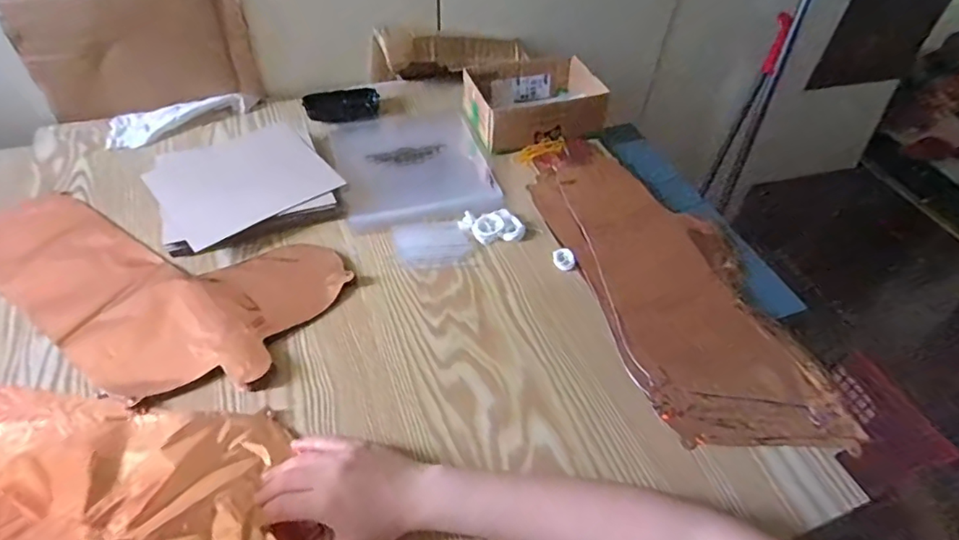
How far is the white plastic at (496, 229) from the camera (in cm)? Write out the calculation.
Edge pixels: (458, 228), (524, 224)
Actual span ≈ 8.0 cm
Apparent span = √((524 - 458)² + (228 - 224)²) = 66 px
Focal length ≈ 540 px
Distance from the camera = focal length × actual span / apparent span = 540 × 8.0 / 66 = 65.5 cm
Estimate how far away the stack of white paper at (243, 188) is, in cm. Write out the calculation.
Edge pixels: (162, 241), (346, 180)
Actual span ≈ 23.9 cm
Apparent span = √((346 - 162)² + (241 - 180)²) = 194 px
Distance from the camera = focal length × actual span / apparent span = 540 × 23.9 / 194 = 66.5 cm
